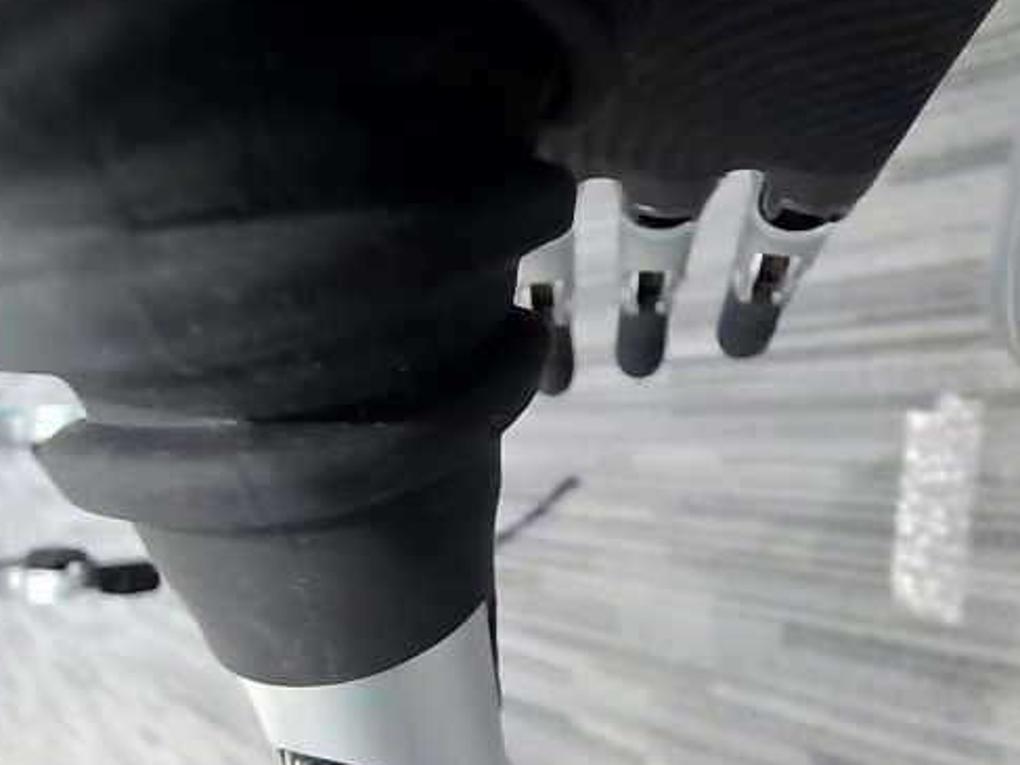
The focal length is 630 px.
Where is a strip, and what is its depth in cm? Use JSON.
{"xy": [937, 506], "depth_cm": 57.7}
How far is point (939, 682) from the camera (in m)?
0.571
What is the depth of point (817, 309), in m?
0.650
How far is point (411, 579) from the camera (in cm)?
7.0
